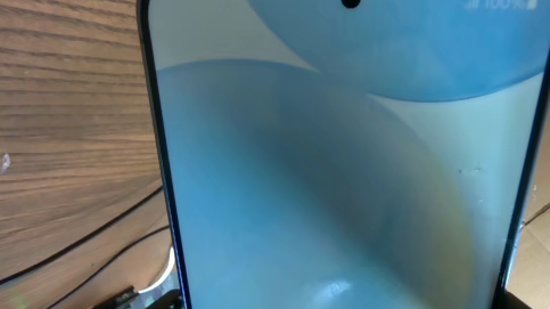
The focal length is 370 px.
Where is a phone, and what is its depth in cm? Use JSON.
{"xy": [349, 89], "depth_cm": 6.8}
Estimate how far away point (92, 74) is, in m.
0.189
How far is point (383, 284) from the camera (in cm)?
8.5
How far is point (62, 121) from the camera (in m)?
0.199
